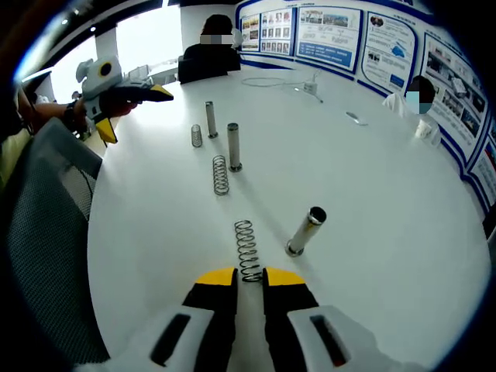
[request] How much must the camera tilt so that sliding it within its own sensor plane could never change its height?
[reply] 41 deg
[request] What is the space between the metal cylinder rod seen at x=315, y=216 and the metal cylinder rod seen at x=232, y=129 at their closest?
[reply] 4 in
